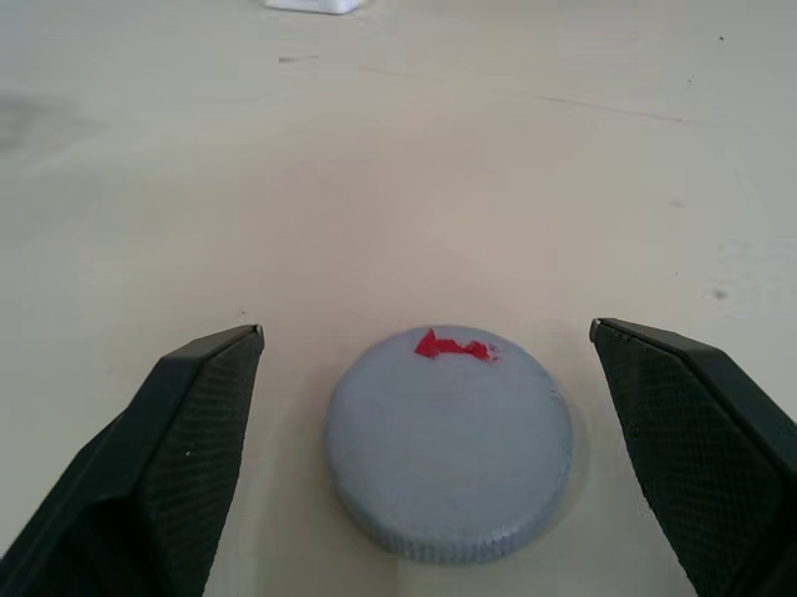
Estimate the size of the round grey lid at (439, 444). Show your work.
Real size ≈ 4.5 cm
Endpoints: (325, 444), (573, 444)
Apparent size = 573 - 325 = 248 px
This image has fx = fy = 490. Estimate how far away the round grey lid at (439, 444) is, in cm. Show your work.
Depth = focal length · real size / apparent size = 490 · 4.5 / 248 = 8.9 cm
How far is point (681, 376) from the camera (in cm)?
7.1
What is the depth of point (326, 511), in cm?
9.1
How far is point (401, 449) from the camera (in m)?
0.086
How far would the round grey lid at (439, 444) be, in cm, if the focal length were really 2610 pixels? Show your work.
Depth = focal length · real size / apparent size = 2610 · 4.5 / 248 = 47.4 cm
